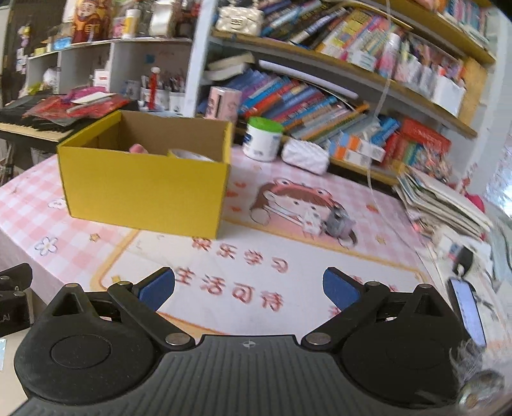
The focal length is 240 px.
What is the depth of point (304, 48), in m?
0.530
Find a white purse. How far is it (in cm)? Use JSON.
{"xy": [304, 155], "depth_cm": 60.5}
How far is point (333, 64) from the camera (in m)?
0.577
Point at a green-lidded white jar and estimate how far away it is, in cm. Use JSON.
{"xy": [262, 139], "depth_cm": 58.3}
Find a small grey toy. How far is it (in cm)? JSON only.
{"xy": [337, 222], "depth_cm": 39.0}
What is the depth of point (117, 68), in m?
0.731
